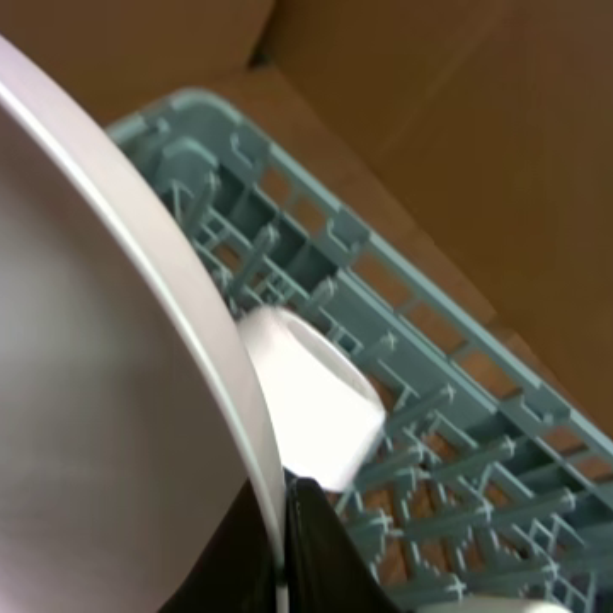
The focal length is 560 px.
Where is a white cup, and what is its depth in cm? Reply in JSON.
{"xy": [310, 392], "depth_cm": 28.5}
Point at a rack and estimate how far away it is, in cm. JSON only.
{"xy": [487, 445], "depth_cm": 40.9}
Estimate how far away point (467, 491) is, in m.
0.408
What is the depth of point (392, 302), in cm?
40.9
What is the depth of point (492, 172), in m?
0.504
